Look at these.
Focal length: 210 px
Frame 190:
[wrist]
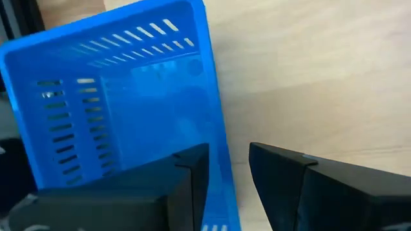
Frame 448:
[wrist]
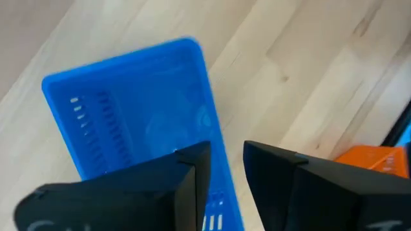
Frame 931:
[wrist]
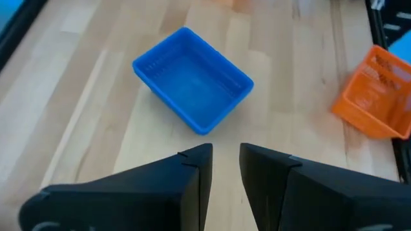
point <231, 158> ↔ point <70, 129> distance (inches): 10.9
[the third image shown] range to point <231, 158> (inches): 14.2
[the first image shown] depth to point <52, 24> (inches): 6.0
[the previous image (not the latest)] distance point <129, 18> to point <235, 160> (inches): 8.2
